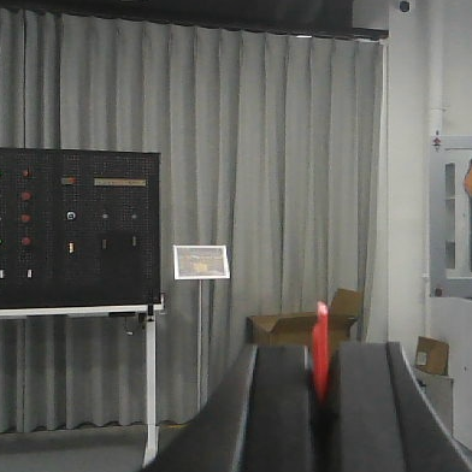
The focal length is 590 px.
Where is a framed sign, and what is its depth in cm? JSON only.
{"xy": [196, 261], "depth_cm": 324.0}
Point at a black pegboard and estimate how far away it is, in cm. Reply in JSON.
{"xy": [54, 228], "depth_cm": 286.1}
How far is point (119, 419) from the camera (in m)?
3.52
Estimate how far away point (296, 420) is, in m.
0.09
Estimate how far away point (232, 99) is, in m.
3.75
